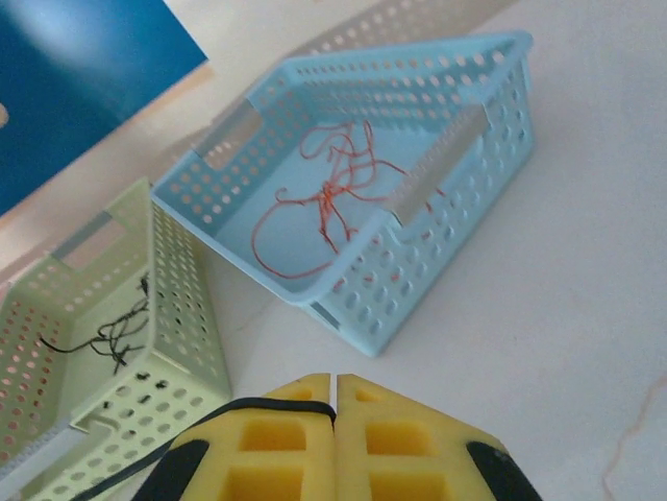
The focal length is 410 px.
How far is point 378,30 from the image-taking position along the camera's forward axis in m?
0.46

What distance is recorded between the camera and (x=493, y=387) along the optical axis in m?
0.20

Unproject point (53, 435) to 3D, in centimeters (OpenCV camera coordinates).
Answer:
(-15.8, 10.5, 23.0)

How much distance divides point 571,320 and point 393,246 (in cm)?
9.6

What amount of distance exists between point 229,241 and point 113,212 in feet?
0.48

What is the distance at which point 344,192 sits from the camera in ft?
1.21

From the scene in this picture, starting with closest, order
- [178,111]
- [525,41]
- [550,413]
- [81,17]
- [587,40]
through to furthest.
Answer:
[550,413] < [525,41] < [587,40] < [81,17] < [178,111]

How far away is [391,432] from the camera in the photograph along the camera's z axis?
0.235 feet

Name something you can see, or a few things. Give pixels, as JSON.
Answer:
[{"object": "black cable", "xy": [281, 405]}]

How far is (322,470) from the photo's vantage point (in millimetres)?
57

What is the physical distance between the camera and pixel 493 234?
10.27 inches

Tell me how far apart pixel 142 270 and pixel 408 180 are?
0.39m

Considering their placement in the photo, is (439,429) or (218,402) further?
(218,402)

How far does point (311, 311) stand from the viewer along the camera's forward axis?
209 millimetres

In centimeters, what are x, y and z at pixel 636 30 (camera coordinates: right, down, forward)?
(23.1, -16.6, 30.8)

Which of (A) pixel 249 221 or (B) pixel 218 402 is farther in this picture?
(A) pixel 249 221

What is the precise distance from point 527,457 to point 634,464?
38 mm

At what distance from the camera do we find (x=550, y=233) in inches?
9.47
